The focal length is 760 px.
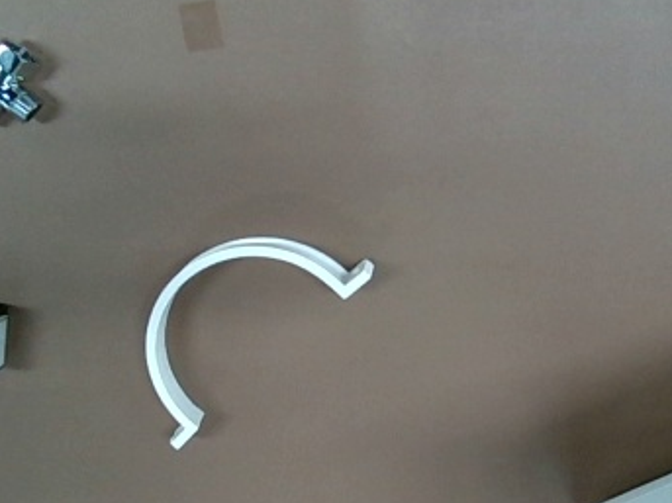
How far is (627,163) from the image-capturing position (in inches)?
20.08

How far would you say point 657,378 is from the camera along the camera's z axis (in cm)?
55.2

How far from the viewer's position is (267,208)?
1.749 ft

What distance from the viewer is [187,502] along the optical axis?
601 millimetres

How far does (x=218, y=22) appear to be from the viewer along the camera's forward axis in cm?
50.2

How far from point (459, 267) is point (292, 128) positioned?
0.150 m

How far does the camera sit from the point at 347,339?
557 mm

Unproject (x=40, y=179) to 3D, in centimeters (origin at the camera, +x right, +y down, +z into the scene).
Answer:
(-19.9, -4.8, 53.7)

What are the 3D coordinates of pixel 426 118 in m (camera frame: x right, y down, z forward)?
(0.061, -0.089, 0.510)

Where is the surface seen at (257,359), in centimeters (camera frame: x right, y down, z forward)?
(-5.6, 8.0, 56.4)

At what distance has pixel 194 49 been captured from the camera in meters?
0.507

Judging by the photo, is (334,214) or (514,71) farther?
(334,214)

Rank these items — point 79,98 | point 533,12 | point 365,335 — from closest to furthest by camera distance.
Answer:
point 533,12, point 79,98, point 365,335

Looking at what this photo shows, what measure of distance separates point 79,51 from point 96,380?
0.767ft

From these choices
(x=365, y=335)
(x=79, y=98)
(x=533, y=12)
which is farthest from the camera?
(x=365, y=335)

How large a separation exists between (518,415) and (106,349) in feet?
1.018

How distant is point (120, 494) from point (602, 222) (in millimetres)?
421

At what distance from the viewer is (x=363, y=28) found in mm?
497

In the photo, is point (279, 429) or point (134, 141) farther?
point (279, 429)

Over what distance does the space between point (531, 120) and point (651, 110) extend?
8.2cm

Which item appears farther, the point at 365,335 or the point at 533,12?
the point at 365,335

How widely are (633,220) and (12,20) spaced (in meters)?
0.433

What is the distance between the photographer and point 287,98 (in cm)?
51.2
